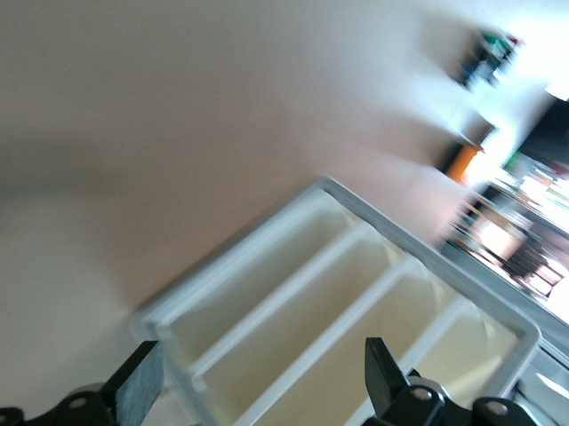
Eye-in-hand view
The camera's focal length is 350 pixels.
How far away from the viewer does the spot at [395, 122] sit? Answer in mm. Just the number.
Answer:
500
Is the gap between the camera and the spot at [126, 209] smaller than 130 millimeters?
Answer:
No.
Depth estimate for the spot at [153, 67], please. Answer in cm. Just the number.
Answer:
22.4
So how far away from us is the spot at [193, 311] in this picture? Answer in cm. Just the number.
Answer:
37.0
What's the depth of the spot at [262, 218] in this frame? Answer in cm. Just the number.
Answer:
41.3
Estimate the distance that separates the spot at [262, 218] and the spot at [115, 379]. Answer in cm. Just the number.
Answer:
30.2
